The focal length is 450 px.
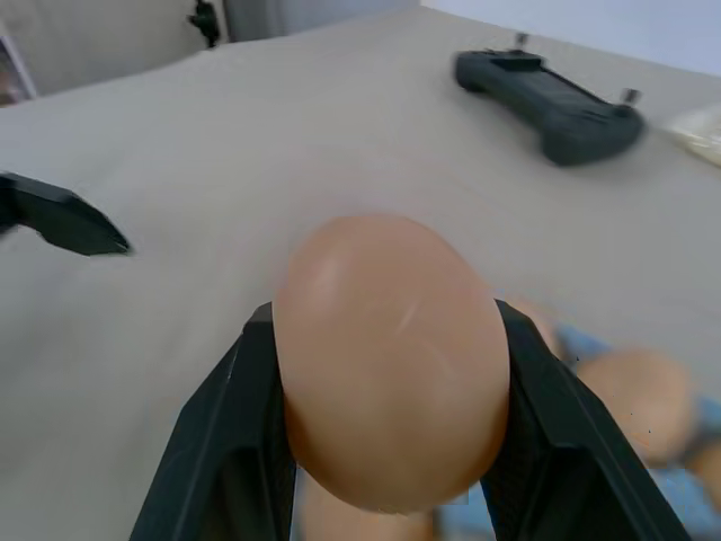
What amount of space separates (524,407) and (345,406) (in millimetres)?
25

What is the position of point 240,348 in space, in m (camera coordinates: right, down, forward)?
(-0.018, 0.012, 0.069)

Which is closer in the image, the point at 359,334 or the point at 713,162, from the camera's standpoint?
the point at 359,334

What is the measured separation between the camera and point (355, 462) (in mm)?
62

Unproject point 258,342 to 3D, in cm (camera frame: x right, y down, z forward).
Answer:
(-1.5, 1.2, 7.1)

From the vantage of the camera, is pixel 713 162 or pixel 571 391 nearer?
pixel 571 391

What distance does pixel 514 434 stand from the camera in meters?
0.064

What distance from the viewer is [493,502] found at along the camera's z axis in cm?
7.2

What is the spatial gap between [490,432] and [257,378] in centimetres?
3.5

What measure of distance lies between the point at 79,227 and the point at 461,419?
192mm

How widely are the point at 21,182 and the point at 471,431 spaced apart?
22.4cm

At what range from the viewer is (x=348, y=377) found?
61 millimetres

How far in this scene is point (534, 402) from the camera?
61 mm

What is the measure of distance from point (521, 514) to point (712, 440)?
16.6 cm

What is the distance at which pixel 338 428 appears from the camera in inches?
2.44

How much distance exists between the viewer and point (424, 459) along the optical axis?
0.061 meters

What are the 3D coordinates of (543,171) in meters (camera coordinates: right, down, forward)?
(0.163, -0.083, 0.380)

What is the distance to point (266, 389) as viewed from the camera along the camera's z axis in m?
0.062

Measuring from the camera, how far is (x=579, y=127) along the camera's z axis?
0.374m

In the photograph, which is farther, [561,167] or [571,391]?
[561,167]

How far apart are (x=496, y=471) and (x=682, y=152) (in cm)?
44.6
